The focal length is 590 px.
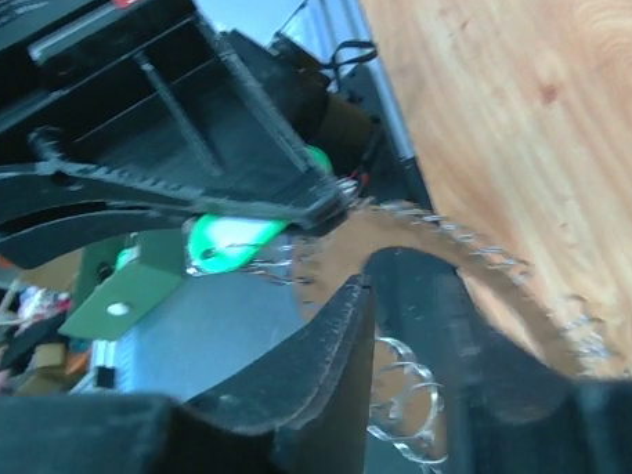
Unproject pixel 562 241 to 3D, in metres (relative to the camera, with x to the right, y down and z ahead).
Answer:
(0.147, 0.003, 0.338)

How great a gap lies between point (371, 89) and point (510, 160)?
0.645 feet

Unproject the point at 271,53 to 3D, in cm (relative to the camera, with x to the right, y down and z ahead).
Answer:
(-3.0, -13.1, 42.8)

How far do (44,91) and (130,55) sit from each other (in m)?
0.028

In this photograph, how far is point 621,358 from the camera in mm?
287

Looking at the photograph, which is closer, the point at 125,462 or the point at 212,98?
the point at 125,462

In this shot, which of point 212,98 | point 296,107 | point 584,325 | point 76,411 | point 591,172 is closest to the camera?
point 76,411

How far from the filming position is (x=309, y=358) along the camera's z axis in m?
0.092

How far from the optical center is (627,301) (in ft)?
0.963

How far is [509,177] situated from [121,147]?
27.2 cm

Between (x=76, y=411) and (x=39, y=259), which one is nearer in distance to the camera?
(x=76, y=411)

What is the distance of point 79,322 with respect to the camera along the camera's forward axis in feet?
2.580

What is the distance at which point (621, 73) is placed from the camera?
0.341 metres

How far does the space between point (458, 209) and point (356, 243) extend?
0.243 meters

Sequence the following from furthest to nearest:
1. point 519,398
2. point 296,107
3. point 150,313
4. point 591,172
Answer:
point 150,313 > point 296,107 > point 591,172 > point 519,398

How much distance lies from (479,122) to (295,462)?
0.398m

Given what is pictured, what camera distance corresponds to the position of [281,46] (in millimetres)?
437

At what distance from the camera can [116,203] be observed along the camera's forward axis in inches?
7.98

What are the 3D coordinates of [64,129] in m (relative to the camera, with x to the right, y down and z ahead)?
(-0.077, -0.034, 0.198)

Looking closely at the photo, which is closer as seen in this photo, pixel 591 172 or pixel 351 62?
pixel 591 172

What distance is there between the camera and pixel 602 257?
12.34 inches

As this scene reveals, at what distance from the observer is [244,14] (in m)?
0.757

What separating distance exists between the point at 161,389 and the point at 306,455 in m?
0.647
